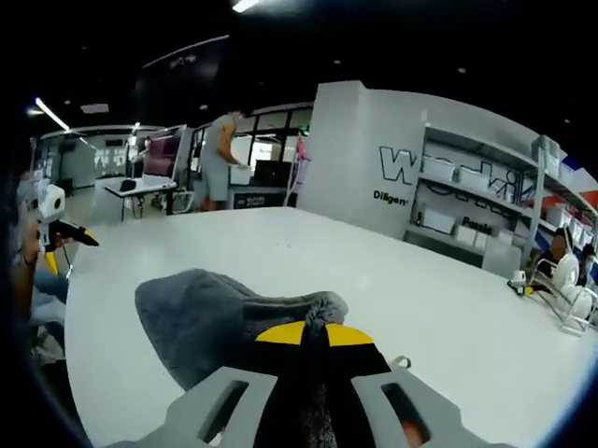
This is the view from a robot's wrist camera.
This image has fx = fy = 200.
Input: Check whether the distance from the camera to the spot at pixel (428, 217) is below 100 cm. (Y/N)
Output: N
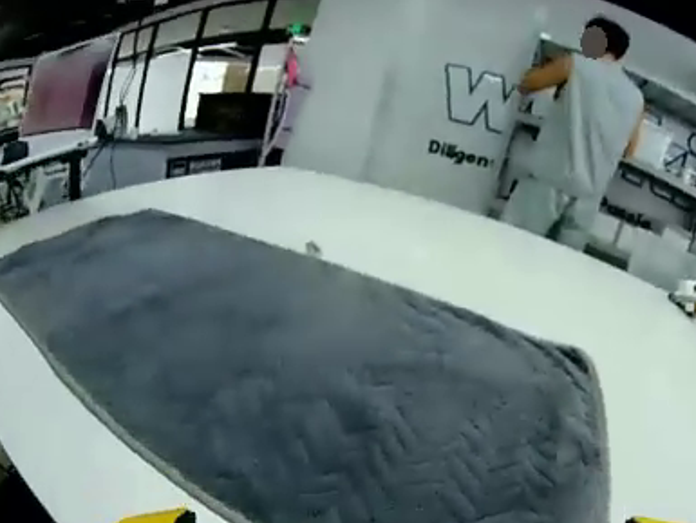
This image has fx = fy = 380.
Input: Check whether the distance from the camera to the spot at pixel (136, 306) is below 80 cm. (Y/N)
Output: Y
